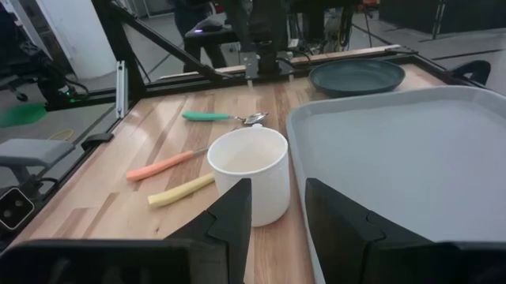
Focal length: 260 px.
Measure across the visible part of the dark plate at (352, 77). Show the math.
Physical size ≈ 19.5 cm
Edge pixels: (310, 81), (404, 72)
Size in the image = √((404 - 310)² + (81 - 72)²) = 94 px
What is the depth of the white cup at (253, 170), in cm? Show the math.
Physical size ≈ 11.2 cm
Edge pixels: (240, 129), (271, 222)
Size in the image = √((271 - 240)² + (222 - 129)²) = 98 px
Depth = focal length · physical size / size in the image = 260 · 11.2 / 98 = 29.7 cm
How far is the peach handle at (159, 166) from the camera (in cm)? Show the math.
Physical size ≈ 10.5 cm
Edge pixels: (126, 178), (192, 155)
Size in the image = √((192 - 126)² + (178 - 155)²) = 70 px
Depth = focal length · physical size / size in the image = 260 · 10.5 / 70 = 39.0 cm
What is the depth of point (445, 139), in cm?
38.0
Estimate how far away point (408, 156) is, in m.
0.360
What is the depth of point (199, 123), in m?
0.535
